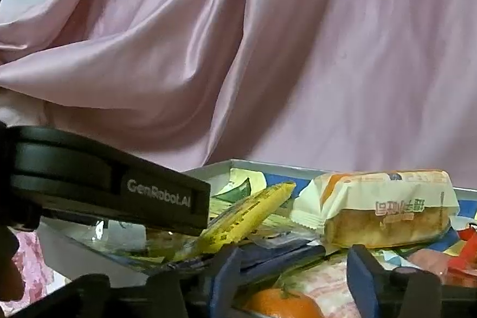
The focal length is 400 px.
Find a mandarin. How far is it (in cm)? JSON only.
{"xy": [288, 306], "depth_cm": 16.1}
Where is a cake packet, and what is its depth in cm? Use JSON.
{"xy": [386, 216], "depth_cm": 27.1}
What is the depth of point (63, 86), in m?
0.378
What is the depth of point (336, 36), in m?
0.505
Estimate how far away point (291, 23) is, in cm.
48.9
